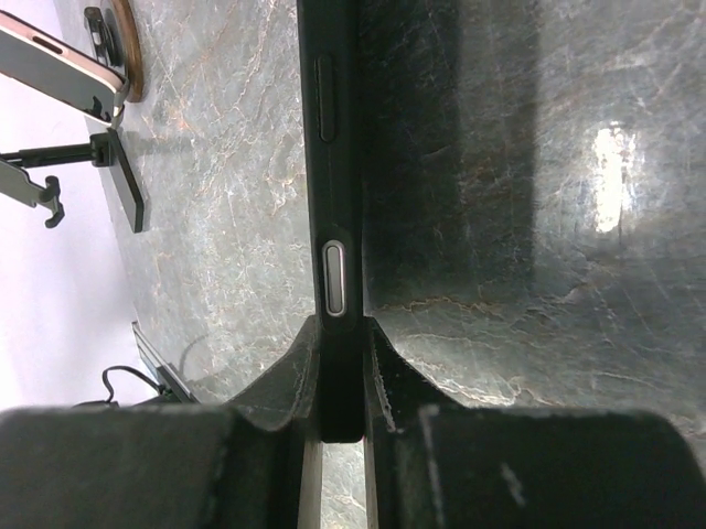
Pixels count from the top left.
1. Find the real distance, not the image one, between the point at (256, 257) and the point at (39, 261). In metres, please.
0.656 metres
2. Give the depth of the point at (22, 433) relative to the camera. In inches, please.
1.3 inches
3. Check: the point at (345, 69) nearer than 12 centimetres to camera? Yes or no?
yes
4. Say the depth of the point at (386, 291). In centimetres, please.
16.9 centimetres
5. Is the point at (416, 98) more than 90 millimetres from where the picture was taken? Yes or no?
yes
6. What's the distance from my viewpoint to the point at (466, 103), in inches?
4.7 inches
